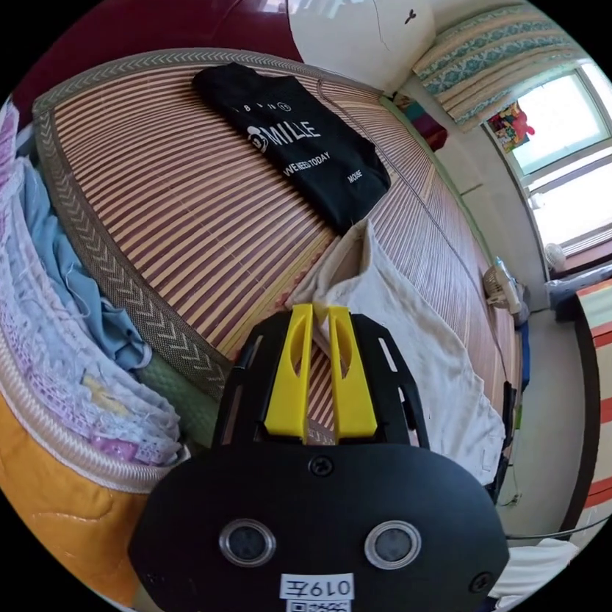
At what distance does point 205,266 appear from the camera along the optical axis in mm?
205

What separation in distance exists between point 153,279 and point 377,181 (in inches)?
20.48

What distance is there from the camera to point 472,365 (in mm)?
561

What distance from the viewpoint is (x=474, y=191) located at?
128.6cm

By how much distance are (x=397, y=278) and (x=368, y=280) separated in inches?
3.08

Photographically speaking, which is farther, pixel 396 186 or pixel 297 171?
pixel 396 186

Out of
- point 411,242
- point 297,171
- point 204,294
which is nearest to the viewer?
point 204,294

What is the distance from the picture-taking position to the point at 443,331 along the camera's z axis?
15.86 inches

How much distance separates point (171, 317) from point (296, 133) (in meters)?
0.39

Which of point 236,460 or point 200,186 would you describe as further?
point 200,186

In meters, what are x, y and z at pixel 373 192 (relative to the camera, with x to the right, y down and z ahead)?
(0.156, -0.267, 0.428)

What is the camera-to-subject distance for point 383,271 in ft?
1.10

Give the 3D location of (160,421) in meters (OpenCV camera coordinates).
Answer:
(-0.100, 0.078, 0.109)

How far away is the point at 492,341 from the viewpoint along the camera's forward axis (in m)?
0.81

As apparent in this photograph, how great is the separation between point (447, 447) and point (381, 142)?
3.436 ft

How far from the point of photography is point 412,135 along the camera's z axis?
1026mm

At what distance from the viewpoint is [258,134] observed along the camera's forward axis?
266mm

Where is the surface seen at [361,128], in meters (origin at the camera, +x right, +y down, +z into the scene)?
(0.191, -0.641, 0.567)

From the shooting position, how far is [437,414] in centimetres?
36.7

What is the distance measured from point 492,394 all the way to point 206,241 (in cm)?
120.2

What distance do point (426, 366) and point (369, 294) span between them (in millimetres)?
213

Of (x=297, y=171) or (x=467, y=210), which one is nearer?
(x=297, y=171)

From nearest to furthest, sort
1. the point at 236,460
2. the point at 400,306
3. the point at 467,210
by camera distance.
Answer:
the point at 236,460 < the point at 400,306 < the point at 467,210
